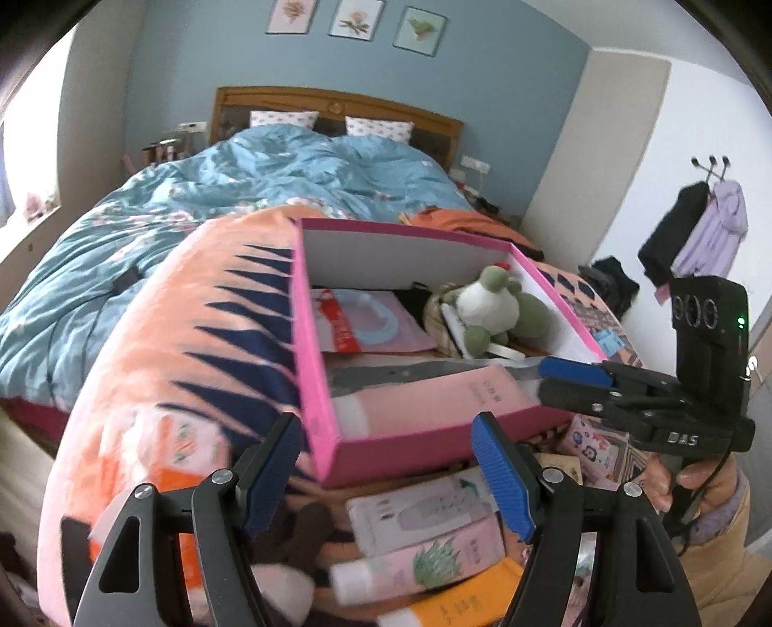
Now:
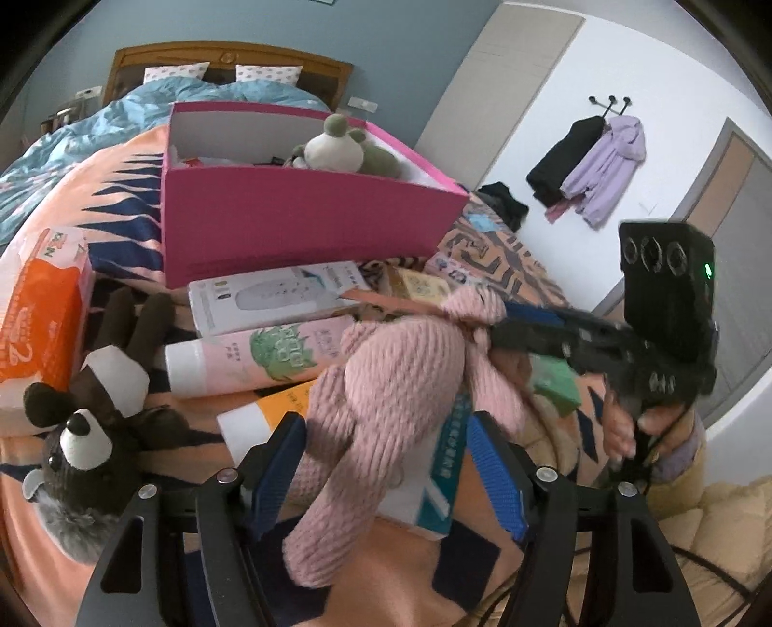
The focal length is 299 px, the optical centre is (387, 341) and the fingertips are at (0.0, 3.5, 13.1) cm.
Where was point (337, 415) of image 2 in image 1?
out of view
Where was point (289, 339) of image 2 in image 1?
[445, 558]
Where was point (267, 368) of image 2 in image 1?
[424, 584]
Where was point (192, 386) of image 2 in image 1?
[360, 599]
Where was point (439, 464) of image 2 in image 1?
out of view
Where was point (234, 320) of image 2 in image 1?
[397, 541]
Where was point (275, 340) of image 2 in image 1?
[433, 561]
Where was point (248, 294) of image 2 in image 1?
[410, 513]
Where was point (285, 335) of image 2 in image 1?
[442, 554]
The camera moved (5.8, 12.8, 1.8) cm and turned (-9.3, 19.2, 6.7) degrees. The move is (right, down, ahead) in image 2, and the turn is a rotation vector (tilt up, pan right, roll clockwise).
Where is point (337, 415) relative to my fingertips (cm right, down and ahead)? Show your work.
Same point in image 1: out of view, so can't triangulate
Depth ~ 11.7 cm
Right of the camera = (x - centre x) * depth / focal length = (337 - 387) * 11.7 / 299 = -2.0 cm
Down from the camera = (y - centre y) * depth / focal length = (415 - 341) * 11.7 / 299 = 2.9 cm
Offset = (right, down, depth) - fingertips = (-2.0, 2.9, 11.7) - (0.0, 3.5, 13.1) = (-2.0, -0.6, -1.4) cm
If I closed now, would that point be between the fingertips? maybe
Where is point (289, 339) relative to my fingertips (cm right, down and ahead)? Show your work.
Same point in image 1: (445, 558)
Lens distortion: too large to triangulate
Depth ~ 18.7 cm
Right of the camera ~ -6.4 cm
Down from the camera ~ -0.1 cm
Offset = (right, down, depth) - fingertips = (-6.4, -0.1, 18.7) - (0.0, 3.5, 13.1) = (-6.4, -3.6, 5.6) cm
If I closed now, would that point be between the fingertips? no
